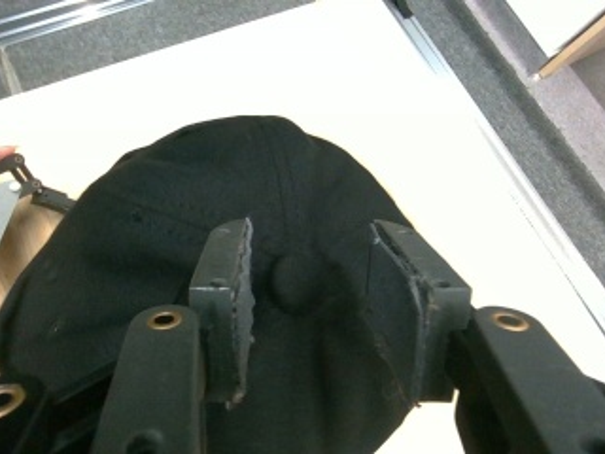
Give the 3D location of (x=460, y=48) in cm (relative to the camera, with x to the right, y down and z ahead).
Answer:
(49.1, -55.9, 131.2)

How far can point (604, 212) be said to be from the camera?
1.24m

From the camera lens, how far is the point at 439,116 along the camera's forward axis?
0.47 metres

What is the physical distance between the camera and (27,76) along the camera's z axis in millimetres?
1016

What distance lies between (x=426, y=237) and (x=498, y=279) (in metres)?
0.08

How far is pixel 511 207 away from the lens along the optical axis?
455mm

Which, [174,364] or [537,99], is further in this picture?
[537,99]

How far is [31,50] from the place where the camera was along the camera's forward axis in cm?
103.8

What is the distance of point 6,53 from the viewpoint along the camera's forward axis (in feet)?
3.35

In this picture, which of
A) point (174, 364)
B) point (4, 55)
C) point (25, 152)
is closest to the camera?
point (174, 364)

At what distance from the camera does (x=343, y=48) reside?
0.47 m

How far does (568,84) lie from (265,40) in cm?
128.9

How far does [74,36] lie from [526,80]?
1.35 meters

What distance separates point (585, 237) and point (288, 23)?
1.13 metres

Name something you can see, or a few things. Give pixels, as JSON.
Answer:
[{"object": "crown button", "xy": [297, 279]}]

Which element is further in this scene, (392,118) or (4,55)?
(4,55)

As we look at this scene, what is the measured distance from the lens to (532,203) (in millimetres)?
1194

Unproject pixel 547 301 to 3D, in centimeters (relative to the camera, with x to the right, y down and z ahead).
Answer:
(24.7, 7.6, 43.1)
